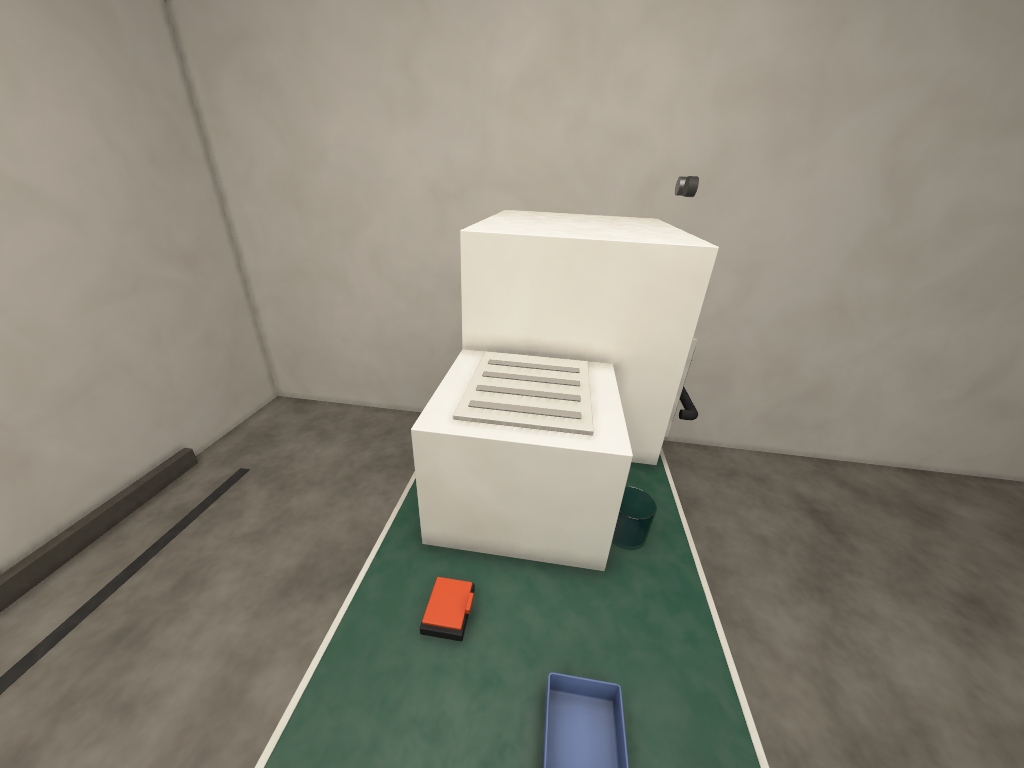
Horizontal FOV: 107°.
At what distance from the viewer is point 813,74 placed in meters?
1.612

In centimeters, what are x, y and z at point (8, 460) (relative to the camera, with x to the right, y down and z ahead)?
(-189.7, 28.8, 144.0)

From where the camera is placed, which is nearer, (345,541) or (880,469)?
(345,541)

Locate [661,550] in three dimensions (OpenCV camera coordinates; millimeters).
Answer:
(303, 338, 776)

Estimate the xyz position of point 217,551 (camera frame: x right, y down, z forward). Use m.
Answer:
(-1.294, 0.736, 1.680)

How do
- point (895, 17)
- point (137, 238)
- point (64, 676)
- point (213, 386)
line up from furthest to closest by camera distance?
point (213, 386) → point (137, 238) → point (895, 17) → point (64, 676)

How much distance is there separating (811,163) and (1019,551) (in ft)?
7.037

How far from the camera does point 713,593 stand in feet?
5.275

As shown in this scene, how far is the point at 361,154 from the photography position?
1994mm

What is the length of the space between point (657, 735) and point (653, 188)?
6.721 ft

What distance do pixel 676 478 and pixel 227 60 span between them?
10.513 feet

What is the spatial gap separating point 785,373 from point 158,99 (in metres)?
3.549

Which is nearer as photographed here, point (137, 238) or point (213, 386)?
point (137, 238)

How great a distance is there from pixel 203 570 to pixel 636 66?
284.8 centimetres

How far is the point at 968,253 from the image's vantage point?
1.832 m

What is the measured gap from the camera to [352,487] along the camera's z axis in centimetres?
205.2

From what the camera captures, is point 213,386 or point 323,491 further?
point 213,386

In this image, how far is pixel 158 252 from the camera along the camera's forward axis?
1.895 meters

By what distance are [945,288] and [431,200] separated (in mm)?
2655

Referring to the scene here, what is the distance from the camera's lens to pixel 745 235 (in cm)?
192.5

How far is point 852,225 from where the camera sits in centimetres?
184.3

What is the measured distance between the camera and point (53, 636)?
135.3 centimetres

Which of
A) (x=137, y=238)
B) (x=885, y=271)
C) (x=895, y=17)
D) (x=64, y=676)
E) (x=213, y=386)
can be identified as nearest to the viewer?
(x=64, y=676)
